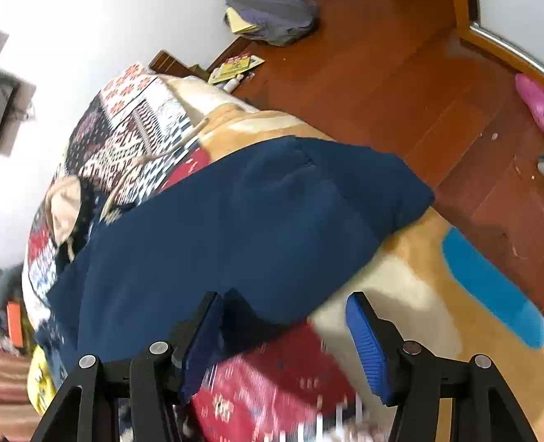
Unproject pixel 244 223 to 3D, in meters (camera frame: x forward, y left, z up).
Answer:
(0.134, 0.015, -0.001)

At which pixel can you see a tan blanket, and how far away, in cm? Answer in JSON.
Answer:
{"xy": [435, 292], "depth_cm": 10.6}

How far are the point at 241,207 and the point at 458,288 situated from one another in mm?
127

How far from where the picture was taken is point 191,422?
0.364ft

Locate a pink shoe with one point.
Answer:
(539, 106)

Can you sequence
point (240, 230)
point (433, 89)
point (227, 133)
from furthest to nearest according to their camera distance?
point (433, 89), point (227, 133), point (240, 230)

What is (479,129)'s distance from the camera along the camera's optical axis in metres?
0.51

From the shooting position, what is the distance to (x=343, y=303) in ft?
0.37

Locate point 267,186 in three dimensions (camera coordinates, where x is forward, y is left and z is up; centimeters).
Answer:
(13.9, 0.3, 1.9)

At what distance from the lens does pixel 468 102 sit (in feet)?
1.76

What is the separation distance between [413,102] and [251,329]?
79.8 centimetres

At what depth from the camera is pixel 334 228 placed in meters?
0.12

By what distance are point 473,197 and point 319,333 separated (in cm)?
62.5

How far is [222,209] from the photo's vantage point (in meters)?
0.14

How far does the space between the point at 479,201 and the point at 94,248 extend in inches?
28.80

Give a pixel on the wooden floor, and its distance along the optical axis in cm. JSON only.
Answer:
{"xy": [415, 85], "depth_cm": 64.0}

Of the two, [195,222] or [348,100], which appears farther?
[348,100]

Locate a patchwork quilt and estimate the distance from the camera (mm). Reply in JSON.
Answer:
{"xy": [274, 392], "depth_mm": 101}

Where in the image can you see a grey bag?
(270, 10)

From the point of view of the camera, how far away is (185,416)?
4.47 inches

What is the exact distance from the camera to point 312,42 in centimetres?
91.9

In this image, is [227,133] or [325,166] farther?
[227,133]
